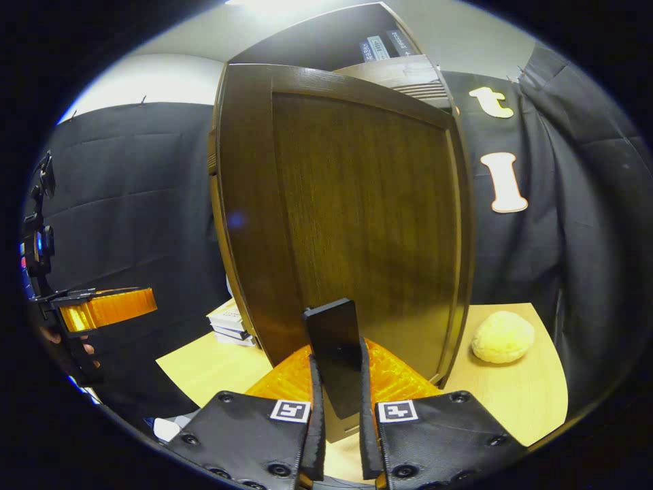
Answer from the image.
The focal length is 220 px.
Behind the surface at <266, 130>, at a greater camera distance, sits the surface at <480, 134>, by 35.2 cm.
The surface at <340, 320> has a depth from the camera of 11.7 cm.
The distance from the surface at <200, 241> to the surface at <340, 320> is 130.1 cm.
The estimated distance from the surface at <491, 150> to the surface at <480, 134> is 7.1 cm.
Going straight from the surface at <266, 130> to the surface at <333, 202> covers 6.6 cm.
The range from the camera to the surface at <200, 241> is 115.9 cm.
